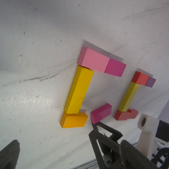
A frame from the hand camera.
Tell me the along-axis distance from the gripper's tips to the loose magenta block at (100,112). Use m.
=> 0.141 m
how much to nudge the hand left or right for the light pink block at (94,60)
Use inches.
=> 1.7 in right
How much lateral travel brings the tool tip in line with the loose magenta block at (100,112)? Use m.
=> 0.076 m right
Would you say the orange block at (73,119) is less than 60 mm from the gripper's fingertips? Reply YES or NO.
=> NO
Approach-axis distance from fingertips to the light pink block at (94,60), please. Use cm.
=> 11.8 cm
